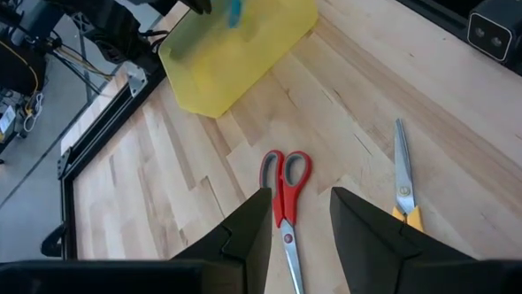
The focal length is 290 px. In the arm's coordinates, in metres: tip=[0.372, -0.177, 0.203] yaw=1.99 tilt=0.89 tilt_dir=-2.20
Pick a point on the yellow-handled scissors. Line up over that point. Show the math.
Yellow-handled scissors: pixel (407, 212)
Spot straight below the gripper: (402, 239)
Offset right in the image ≈ 0.010 m
Offset up in the image ≈ 0.024 m
Image right, in the arm's axes = (cos(yaw), sin(yaw)) = (cos(1.99), sin(1.99)) = (-0.407, 0.913)
Image up, in the arm's axes = (-sin(yaw), cos(yaw)) = (-0.913, -0.407)
Move = offset right · image right + offset up · image up = 0.010 · (-0.407, 0.913) + 0.024 · (-0.913, -0.407) = (-0.026, -0.001) m
Goal = tip + move = (0.372, -0.177) + (-0.026, -0.001) = (0.346, -0.178) m
Length of the move = √((-0.026)² + (-0.001)²) = 0.026 m
Lined up to begin with (within 0.02 m)? 0.026 ≥ 0.02, so no
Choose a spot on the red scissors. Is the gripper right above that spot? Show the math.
Red scissors: pixel (287, 189)
Spot straight below the gripper: (402, 239)
Offset right in the image ≈ -0.125 m
Offset up in the image ≈ 0.064 m
Image right, in the arm's axes = (cos(yaw), sin(yaw)) = (cos(1.99), sin(1.99)) = (-0.407, 0.913)
Image up, in the arm's axes = (-sin(yaw), cos(yaw)) = (-0.913, -0.407)
Move = offset right · image right + offset up · image up = -0.125 · (-0.407, 0.913) + 0.064 · (-0.913, -0.407) = (-0.008, -0.140) m
Goal = tip + move = (0.372, -0.177) + (-0.008, -0.140) = (0.364, -0.317) m
Length of the move = √((-0.008)² + (-0.140)²) = 0.140 m
Lined up (within 0.02 m)? 0.140 ≥ 0.02, so no
